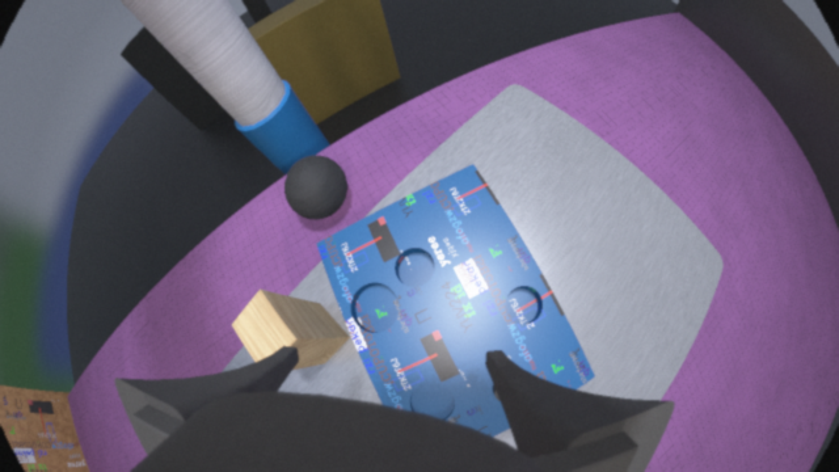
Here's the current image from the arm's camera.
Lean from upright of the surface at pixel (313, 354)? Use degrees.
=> 0°.
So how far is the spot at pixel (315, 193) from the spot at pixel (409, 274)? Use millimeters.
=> 99 mm.
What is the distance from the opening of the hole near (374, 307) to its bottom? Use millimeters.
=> 12 mm.
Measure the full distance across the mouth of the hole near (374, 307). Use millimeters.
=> 38 mm.
